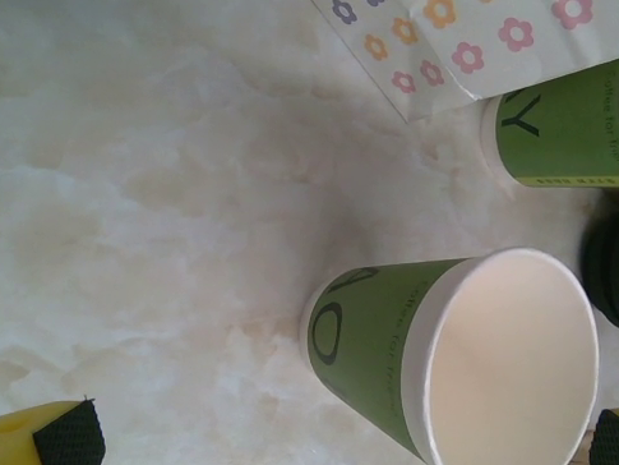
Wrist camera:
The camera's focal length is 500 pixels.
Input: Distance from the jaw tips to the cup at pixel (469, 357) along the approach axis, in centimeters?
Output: Something like 12.0 centimeters.
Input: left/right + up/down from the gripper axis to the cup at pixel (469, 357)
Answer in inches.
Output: You'd move 2.3 inches right and 3.1 inches down.
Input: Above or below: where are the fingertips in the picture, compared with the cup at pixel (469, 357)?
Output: In the picture, the fingertips are below the cup at pixel (469, 357).
